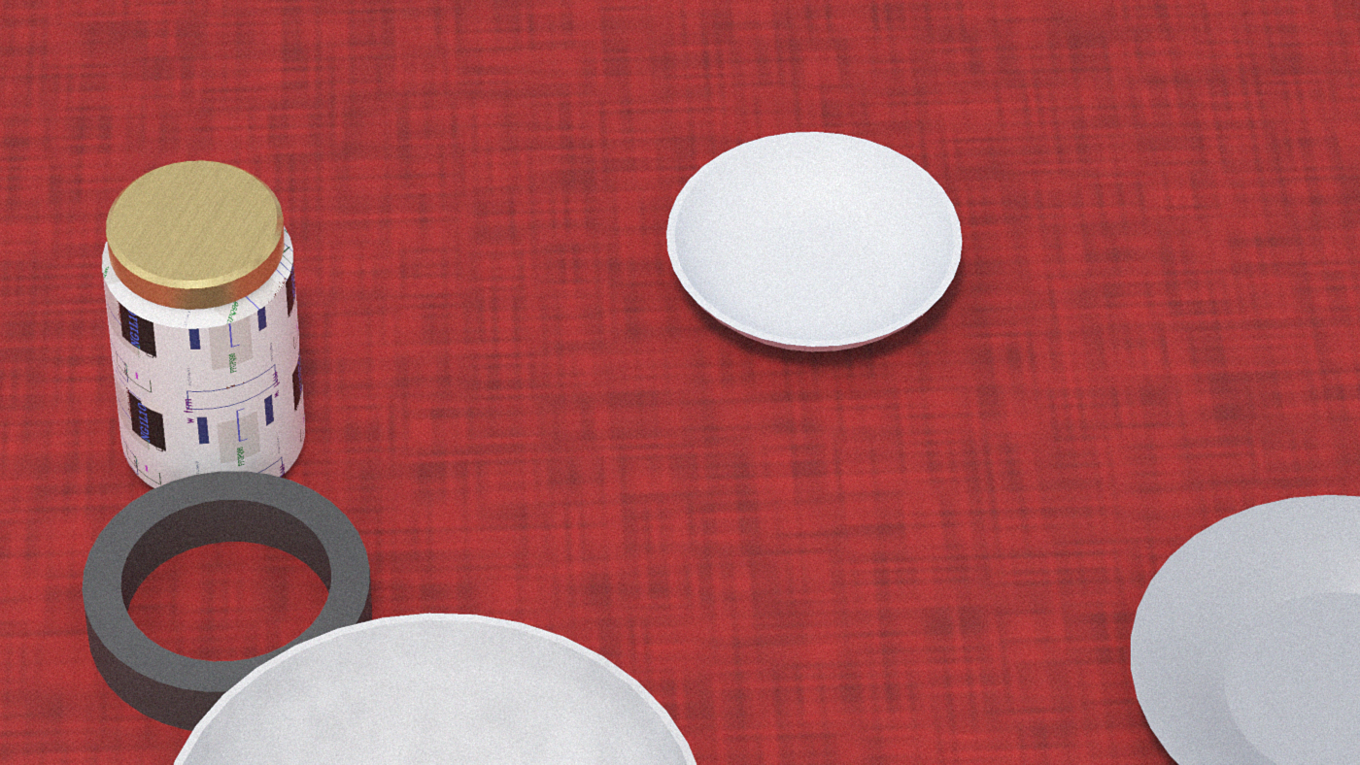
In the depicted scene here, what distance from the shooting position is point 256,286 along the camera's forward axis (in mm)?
1821

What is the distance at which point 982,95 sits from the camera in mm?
2044

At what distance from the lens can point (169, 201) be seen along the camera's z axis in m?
1.833

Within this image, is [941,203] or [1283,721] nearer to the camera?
[1283,721]

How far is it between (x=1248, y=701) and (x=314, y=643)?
1.116ft

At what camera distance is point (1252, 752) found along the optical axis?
1816 millimetres

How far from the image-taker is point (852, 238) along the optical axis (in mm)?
1985

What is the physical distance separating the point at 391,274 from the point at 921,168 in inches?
8.27

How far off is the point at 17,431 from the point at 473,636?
243 mm

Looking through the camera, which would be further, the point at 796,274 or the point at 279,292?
the point at 796,274

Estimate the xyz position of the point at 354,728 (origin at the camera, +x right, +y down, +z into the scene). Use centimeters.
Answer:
(-11.4, 12.1, 178.2)

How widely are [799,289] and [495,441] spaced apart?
137 mm

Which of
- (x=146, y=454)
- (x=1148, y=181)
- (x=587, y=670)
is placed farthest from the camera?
(x=1148, y=181)

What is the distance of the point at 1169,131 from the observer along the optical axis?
2031 millimetres

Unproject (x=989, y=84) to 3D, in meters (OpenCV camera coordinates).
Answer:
(0.124, -0.120, 2.048)

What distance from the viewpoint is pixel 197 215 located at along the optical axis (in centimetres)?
182.8

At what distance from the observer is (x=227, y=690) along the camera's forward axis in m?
1.808
